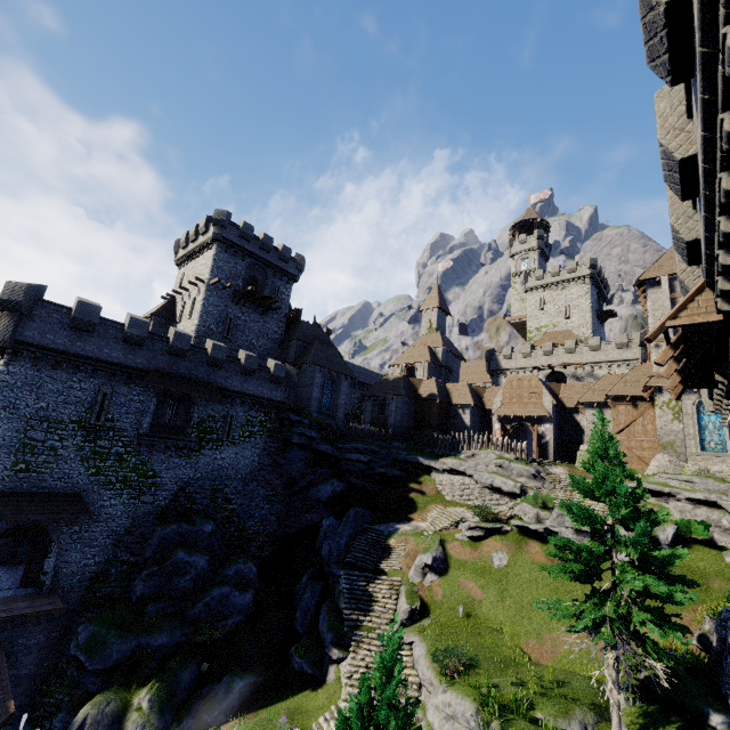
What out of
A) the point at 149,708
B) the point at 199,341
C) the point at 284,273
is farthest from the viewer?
the point at 284,273

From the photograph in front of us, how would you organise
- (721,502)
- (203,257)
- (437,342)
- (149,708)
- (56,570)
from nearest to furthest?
(721,502), (149,708), (56,570), (203,257), (437,342)

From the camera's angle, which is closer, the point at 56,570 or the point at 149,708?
the point at 149,708

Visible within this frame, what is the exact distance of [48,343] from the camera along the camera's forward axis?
73.6ft

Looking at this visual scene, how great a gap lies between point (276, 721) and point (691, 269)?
25.4 metres

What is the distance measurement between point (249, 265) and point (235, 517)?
25.7 m

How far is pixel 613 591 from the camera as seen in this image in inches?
499

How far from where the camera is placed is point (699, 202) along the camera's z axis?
754 centimetres

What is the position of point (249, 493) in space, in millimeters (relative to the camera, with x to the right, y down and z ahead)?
(-9972, 11052, 31438)

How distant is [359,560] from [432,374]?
29.0 meters

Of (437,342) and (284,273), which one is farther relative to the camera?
(437,342)

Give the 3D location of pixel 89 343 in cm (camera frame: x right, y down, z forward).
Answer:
(-1809, -139, 2397)

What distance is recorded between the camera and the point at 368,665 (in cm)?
1903

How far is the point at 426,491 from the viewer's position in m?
34.8

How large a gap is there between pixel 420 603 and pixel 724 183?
24765mm

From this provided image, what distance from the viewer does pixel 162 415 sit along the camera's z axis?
27531 millimetres

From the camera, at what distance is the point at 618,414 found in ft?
104

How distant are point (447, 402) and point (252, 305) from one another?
2577 cm

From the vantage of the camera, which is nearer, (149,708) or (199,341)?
(149,708)

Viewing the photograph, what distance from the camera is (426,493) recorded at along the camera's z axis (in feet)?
113

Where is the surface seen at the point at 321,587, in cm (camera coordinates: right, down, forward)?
(-327, 1662, 2720)

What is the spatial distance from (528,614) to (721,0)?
24162mm

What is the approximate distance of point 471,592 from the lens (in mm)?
21969
